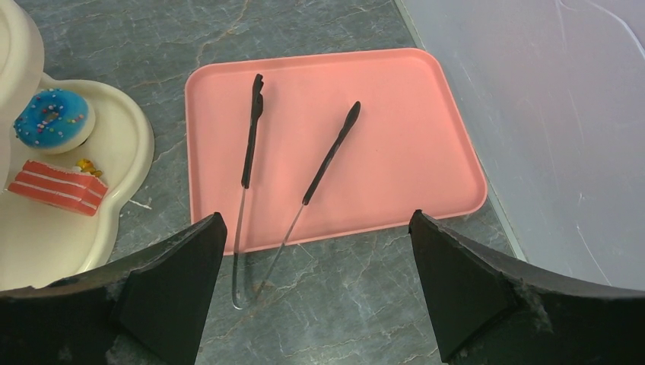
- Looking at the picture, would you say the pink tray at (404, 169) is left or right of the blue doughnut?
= right
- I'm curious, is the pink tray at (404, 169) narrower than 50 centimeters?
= Yes
